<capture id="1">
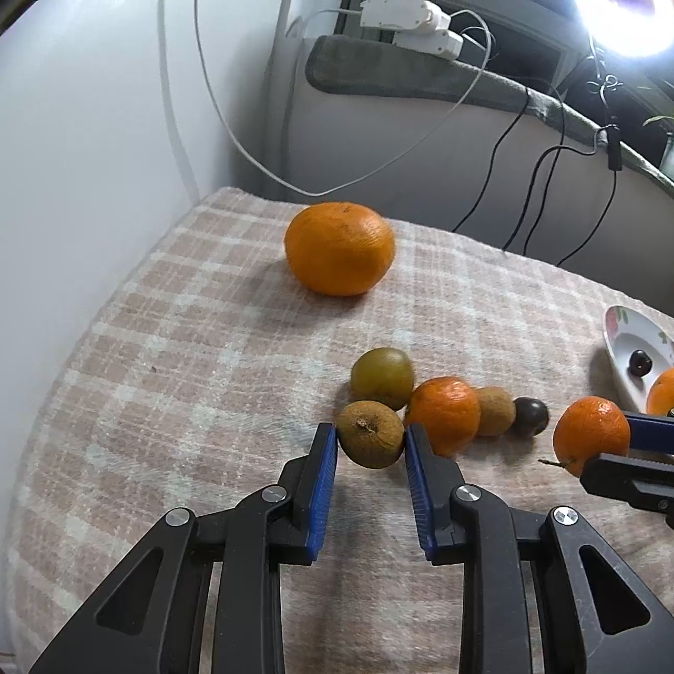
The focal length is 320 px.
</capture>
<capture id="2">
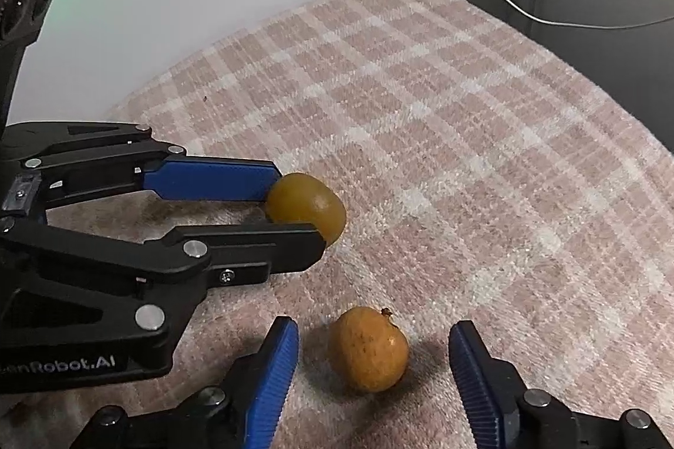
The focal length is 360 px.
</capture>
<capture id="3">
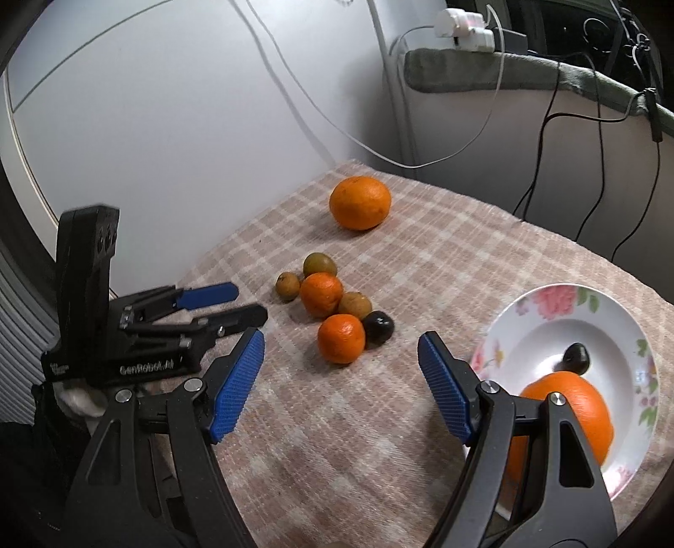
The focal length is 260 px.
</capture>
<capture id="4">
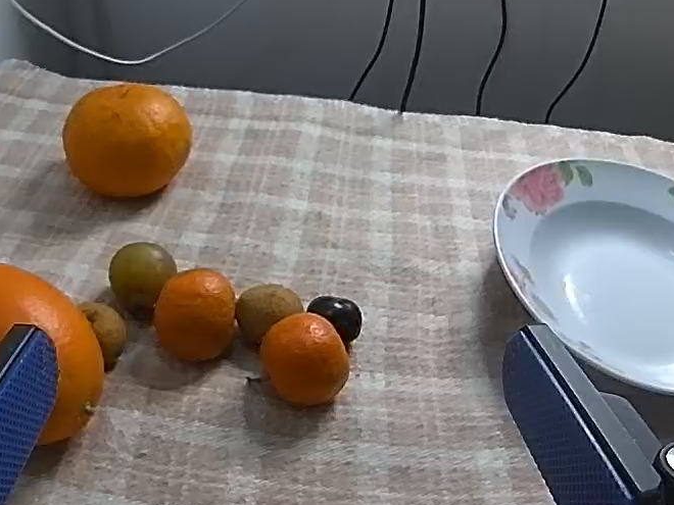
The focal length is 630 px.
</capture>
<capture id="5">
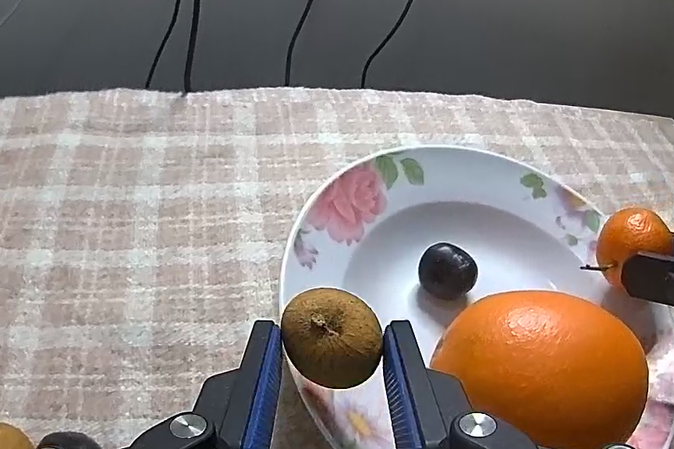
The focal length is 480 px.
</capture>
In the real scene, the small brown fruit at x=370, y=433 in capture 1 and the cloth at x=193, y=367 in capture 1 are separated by 11 centimetres, point to point.
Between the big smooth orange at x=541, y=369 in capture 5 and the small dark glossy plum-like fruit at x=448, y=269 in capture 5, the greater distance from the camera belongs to the small dark glossy plum-like fruit.
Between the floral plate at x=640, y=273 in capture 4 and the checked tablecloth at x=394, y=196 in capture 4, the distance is 15 centimetres.
